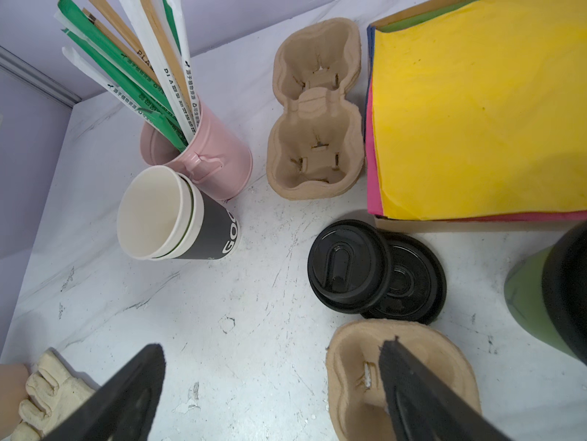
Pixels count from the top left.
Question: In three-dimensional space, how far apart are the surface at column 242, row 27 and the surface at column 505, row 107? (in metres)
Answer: Just about 0.421 metres.

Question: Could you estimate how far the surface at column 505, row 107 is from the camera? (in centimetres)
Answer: 22.2 centimetres, roughly.

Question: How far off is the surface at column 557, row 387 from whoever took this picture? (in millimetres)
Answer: 213 millimetres from the camera.

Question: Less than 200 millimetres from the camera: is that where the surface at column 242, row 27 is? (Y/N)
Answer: N

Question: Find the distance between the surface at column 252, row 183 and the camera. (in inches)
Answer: Close to 13.7 inches.

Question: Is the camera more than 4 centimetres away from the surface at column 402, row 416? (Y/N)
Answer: Y

